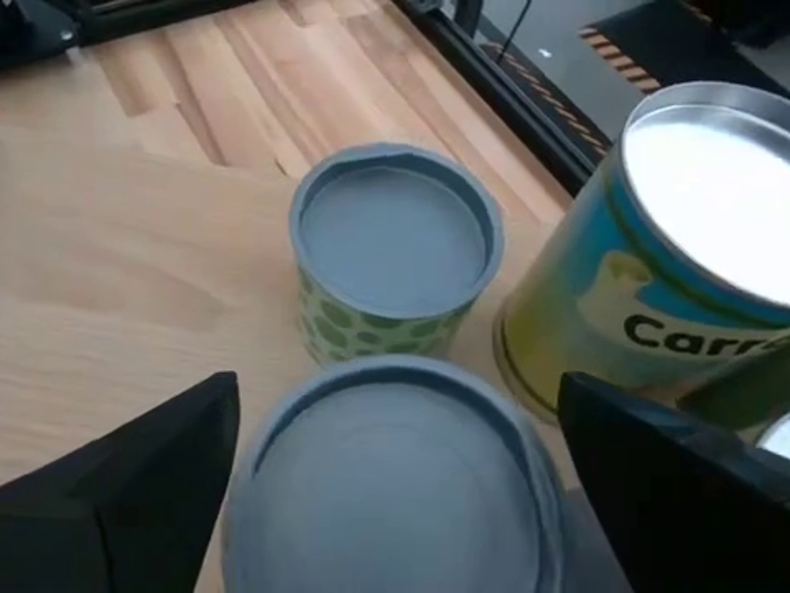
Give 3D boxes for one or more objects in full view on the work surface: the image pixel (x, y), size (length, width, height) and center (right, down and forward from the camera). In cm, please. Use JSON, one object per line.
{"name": "green patterned cup", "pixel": [394, 244], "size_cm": [6.5, 6.4, 5.8], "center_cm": [-0.3, -0.7, 18.9]}

